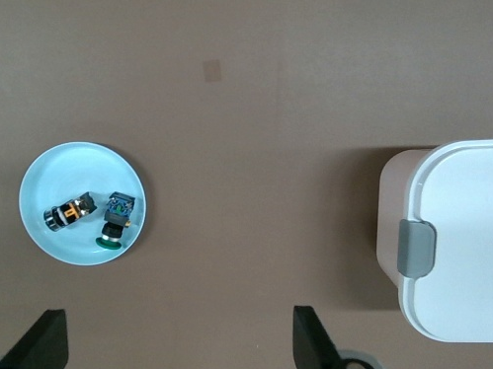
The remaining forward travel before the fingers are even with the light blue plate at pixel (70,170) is 0.40 m.
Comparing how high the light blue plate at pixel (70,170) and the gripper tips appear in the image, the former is higher.
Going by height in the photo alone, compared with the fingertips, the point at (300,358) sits lower.
